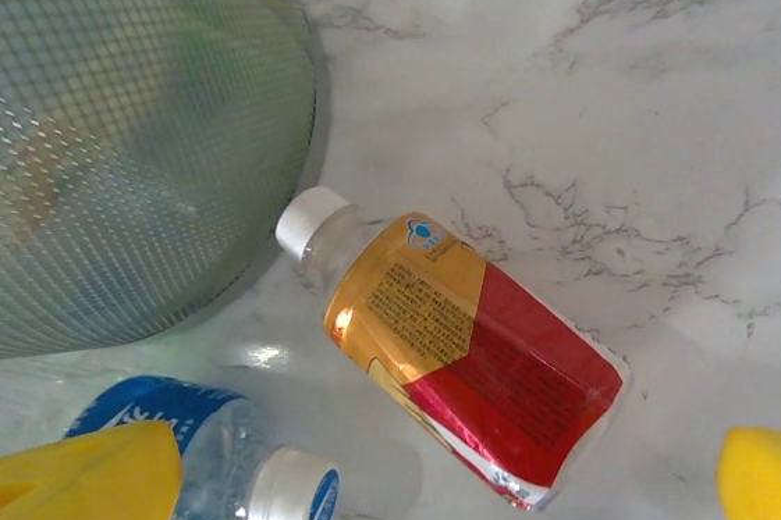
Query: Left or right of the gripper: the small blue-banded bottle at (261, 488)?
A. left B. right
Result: A
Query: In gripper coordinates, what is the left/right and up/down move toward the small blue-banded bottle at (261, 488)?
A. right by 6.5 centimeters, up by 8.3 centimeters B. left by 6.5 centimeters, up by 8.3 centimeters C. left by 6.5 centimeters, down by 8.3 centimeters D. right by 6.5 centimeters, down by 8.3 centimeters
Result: C
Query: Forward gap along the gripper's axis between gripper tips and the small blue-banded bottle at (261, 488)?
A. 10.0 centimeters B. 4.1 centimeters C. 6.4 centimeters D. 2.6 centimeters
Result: C
